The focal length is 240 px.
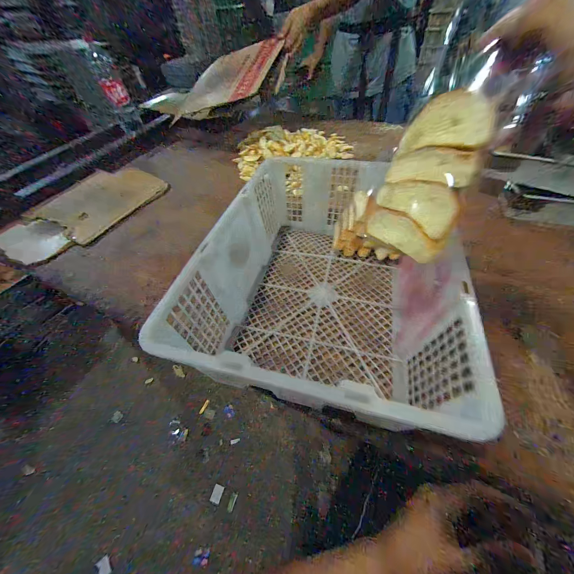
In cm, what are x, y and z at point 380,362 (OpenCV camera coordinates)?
(15.0, 12.1, 38.7)

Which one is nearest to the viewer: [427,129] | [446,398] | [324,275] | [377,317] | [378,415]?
[427,129]

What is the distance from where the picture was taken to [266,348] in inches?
16.39

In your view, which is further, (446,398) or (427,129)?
(446,398)

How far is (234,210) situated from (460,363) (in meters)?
0.374

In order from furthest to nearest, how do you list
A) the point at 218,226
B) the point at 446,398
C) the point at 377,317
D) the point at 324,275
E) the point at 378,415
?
the point at 324,275, the point at 377,317, the point at 218,226, the point at 378,415, the point at 446,398

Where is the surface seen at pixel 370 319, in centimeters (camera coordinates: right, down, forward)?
(15.3, 5.9, 43.9)

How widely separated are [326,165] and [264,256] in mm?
233

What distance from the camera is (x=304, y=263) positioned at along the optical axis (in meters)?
0.536

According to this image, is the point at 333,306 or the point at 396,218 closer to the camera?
the point at 396,218

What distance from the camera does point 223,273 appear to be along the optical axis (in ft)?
1.290

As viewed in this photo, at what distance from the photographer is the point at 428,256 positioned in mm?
227

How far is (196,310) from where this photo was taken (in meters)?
0.339

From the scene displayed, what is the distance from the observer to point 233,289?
421 millimetres

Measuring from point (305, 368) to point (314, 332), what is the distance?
65 mm

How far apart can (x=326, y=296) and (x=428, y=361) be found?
0.205m

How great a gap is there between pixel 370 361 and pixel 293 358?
12.5 centimetres

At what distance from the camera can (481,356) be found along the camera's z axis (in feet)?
0.741

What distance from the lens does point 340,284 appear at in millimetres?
491

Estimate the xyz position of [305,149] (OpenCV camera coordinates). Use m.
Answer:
(0.062, -0.454, 0.794)

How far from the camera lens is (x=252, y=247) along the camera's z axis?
0.481 metres

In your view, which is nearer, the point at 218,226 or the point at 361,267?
the point at 218,226

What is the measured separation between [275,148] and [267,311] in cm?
59.4
